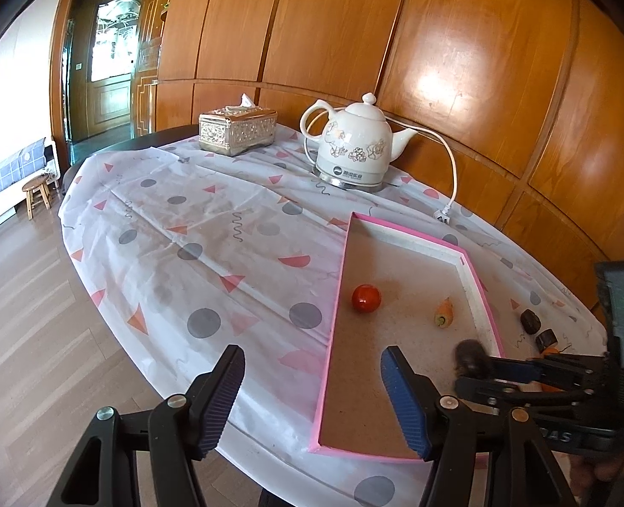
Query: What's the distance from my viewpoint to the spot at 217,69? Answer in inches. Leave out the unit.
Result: 28.9
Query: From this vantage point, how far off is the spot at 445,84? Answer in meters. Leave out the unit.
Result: 0.430
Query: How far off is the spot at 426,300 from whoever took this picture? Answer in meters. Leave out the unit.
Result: 0.287
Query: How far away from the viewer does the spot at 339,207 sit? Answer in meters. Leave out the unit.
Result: 0.417
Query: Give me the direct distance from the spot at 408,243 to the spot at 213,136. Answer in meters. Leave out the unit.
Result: 0.481
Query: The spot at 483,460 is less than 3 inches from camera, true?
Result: No.
